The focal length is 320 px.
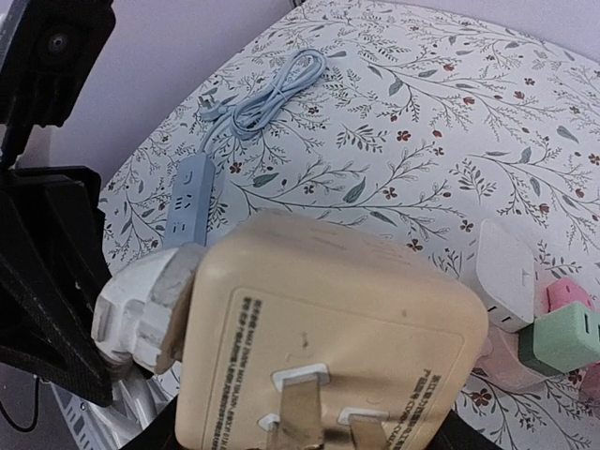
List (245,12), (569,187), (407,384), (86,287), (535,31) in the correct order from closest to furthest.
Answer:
(407,384) < (86,287) < (569,187) < (535,31) < (245,12)

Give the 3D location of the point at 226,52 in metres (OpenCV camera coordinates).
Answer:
(-0.157, -0.360, 0.594)

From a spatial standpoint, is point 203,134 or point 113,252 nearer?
point 113,252

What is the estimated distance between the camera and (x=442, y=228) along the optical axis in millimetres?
278

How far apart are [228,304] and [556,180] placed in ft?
1.155

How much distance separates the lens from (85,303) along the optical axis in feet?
0.368

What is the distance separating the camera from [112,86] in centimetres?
45.6

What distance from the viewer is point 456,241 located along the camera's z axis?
0.878ft

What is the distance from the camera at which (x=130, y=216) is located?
41.8 cm

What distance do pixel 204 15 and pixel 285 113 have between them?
0.322 meters

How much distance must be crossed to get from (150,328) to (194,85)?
0.622m

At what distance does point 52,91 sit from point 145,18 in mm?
509

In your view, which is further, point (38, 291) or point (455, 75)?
point (455, 75)

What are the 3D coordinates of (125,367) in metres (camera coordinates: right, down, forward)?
(-0.051, 0.042, 0.076)

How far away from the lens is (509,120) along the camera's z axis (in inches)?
12.14

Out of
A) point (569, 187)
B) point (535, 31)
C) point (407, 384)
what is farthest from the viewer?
point (535, 31)

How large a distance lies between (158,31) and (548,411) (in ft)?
2.418

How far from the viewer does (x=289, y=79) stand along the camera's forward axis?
458 millimetres

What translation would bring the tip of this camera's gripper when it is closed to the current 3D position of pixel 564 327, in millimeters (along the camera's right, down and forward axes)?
(139, 3, 30)

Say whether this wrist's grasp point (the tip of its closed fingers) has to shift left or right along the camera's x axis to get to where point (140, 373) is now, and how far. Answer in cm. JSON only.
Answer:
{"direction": "left", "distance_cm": 4.9}

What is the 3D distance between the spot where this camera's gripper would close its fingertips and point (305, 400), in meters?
0.051

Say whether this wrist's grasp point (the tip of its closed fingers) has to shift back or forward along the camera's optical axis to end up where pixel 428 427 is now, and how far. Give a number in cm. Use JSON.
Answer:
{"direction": "back", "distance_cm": 3.8}

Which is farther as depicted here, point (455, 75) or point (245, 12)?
point (245, 12)

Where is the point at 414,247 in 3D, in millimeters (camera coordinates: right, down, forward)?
(103, 22, 277)

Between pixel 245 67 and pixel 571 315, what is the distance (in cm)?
56.8

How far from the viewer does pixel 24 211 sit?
0.295 feet

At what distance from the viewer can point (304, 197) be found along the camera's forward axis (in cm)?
34.1
